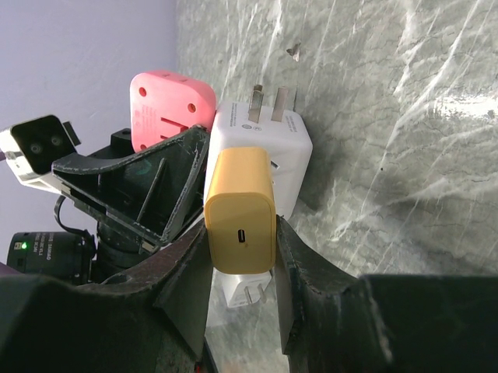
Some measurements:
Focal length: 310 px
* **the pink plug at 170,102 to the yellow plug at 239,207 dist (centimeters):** 10
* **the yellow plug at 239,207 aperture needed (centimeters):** 3
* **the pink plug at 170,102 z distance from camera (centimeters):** 19
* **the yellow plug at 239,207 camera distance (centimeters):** 12
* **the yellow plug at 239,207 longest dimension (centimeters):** 6
